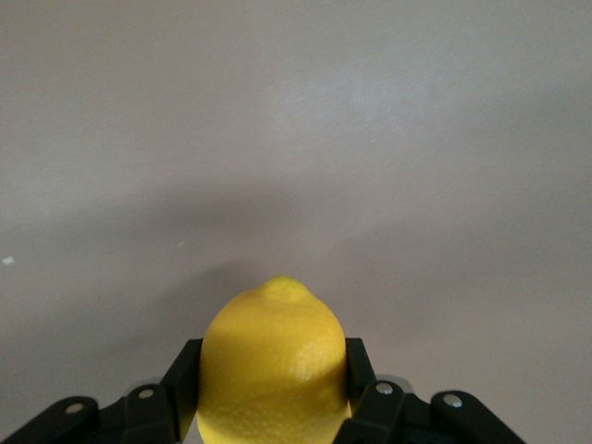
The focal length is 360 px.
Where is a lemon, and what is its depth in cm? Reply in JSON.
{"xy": [272, 361], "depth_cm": 13.3}
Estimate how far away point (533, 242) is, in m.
0.253
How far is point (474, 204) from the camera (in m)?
0.246
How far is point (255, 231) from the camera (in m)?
0.245
